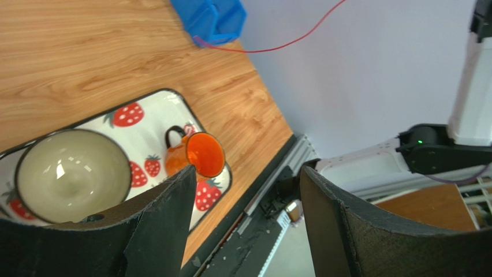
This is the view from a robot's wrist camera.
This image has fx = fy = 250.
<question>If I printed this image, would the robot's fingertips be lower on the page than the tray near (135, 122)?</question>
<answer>Yes.</answer>
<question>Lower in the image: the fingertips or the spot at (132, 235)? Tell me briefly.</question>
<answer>The spot at (132, 235) is lower in the image.</answer>
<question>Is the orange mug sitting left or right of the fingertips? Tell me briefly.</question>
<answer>Left, I think.</answer>
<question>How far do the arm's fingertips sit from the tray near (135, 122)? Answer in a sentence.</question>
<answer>I estimate 0.394 meters.</answer>
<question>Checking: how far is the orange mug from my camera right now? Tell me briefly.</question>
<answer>Maybe 0.518 meters.</answer>
